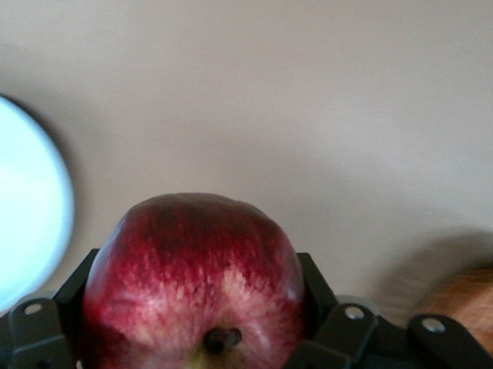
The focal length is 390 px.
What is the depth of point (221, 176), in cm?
35.4
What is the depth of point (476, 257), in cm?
38.9
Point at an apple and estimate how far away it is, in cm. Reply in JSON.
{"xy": [196, 285], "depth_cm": 10.0}
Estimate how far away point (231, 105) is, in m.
0.347
